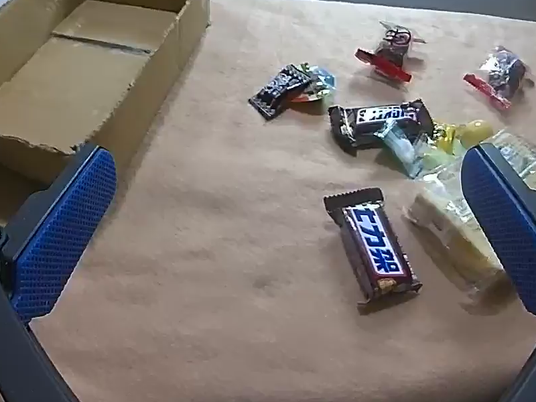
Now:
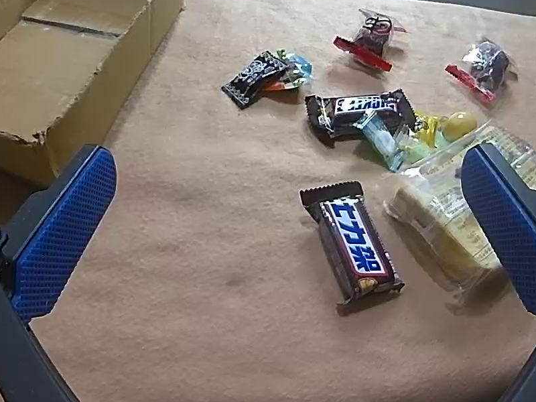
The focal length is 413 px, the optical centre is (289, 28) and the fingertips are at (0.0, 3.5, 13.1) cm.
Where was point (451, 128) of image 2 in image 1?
[469, 136]
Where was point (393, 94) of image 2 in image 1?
[413, 104]
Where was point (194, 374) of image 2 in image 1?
[224, 370]
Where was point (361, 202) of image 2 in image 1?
[381, 207]
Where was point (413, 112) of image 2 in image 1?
[431, 121]
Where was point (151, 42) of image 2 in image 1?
[179, 57]
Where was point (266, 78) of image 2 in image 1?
[291, 90]
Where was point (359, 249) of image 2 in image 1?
[379, 251]
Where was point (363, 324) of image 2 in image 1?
[383, 322]
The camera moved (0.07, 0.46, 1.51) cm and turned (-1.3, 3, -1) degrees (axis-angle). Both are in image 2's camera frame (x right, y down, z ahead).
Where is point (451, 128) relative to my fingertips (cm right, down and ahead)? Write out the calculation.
Match in image 1: (469, 136)
Lens distortion: too large to triangulate
Estimated depth ≈ 30.1 cm
Right of the camera ≈ 12.8 cm
Down from the camera ≈ 8.0 cm
From the fingertips = (right, down, depth) − fingertips = (12.8, 8.0, 30.1) − (0.0, 3.5, 13.1) = (12.8, 4.5, 17.0) cm
If I closed now, would that point be between the fingertips? no
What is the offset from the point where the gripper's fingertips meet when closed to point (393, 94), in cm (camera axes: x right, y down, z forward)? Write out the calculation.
Match in image 1: (413, 104)
Lens distortion: small
Corrected for the turn = (413, 104) rotated by (1.3, -3, 1) degrees = (388, 95)
Shift in x = 388 − 393 = -5 px, too small to triangulate
Estimated depth ≈ 32.3 cm
Right of the camera ≈ 8.4 cm
Down from the camera ≈ 5.4 cm
From the fingertips = (right, down, depth) − fingertips = (8.4, 5.4, 32.3) − (0.0, 3.5, 13.1) = (8.4, 1.9, 19.2) cm
If I closed now, would that point be between the fingertips? no
